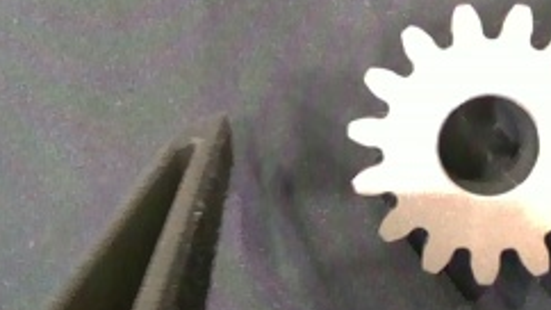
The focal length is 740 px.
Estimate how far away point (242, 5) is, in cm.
13.7
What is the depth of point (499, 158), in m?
0.135
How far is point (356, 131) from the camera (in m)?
0.115
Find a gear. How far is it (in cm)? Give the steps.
Pixel: (486, 67)
Edges: (490, 39), (490, 281)
Size in pixels = 281 - 39 = 242 px
Real size: about 3.7 cm
Depth = focal length * real size / size in pixels = 740 * 3.7 / 242 = 11.3 cm
